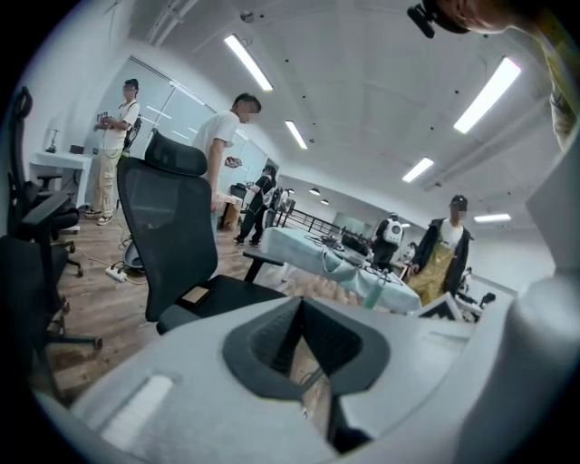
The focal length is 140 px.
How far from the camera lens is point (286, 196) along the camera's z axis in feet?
13.111

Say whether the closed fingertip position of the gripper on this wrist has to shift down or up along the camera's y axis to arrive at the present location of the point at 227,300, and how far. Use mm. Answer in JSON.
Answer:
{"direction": "down", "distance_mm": 286}

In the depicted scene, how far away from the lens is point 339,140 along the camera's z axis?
3870 mm

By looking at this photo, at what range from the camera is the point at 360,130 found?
298.8 cm

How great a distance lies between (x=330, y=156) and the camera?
4.390 metres

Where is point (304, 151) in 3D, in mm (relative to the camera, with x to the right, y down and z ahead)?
(274, -2914, 4677)

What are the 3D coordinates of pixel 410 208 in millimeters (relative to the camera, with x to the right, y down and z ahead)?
(3686, -689, 3682)

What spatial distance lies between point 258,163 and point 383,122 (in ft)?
11.828

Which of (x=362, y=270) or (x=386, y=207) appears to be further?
(x=386, y=207)

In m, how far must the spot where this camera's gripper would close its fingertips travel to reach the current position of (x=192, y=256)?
0.679

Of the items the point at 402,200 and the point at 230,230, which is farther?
the point at 402,200

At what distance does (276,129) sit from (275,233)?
445.3cm

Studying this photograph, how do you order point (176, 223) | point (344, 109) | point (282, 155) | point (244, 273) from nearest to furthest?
point (176, 223)
point (244, 273)
point (344, 109)
point (282, 155)

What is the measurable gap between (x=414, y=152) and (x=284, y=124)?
13.002 feet

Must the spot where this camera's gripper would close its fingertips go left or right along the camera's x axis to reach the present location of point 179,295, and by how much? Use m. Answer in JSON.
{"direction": "left", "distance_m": 0.528}

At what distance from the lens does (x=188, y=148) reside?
51.6 centimetres

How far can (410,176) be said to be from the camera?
2.638 meters

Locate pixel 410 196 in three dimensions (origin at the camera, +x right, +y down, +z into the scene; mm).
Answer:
(3724, -1105, 3635)

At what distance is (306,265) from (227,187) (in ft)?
10.931

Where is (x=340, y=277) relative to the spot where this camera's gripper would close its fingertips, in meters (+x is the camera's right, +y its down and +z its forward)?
(0.285, 0.268, 0.759)

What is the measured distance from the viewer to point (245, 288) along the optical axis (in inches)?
27.45

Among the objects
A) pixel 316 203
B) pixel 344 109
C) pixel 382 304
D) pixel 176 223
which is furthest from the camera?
pixel 316 203

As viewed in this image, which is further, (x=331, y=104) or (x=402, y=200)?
(x=402, y=200)

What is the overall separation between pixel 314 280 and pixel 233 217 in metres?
2.106

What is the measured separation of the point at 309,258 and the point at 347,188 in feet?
13.322

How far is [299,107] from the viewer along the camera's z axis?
9.394 feet

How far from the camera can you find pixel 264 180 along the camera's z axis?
231.0cm
